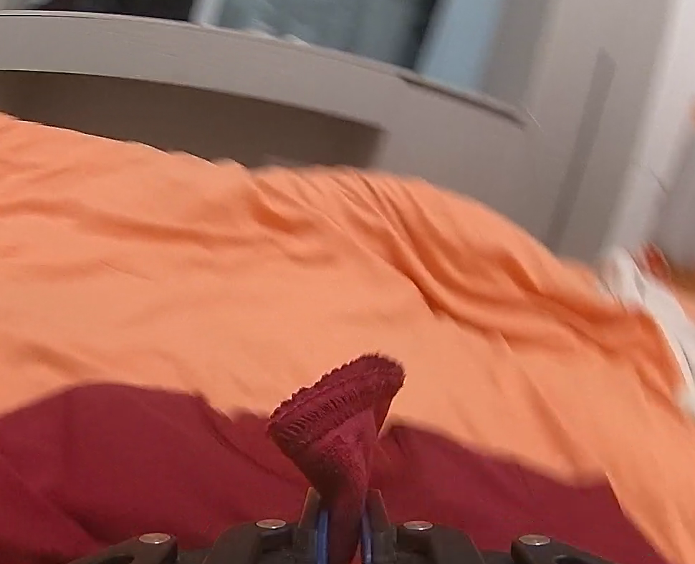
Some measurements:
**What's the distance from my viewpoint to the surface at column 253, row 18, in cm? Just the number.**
228.2

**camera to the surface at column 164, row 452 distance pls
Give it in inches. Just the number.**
11.7

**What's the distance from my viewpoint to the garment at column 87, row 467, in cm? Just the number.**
26.4

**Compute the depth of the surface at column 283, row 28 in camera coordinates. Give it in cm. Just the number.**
233.2

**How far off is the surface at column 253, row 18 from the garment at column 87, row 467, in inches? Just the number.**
96.4

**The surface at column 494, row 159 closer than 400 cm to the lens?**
yep

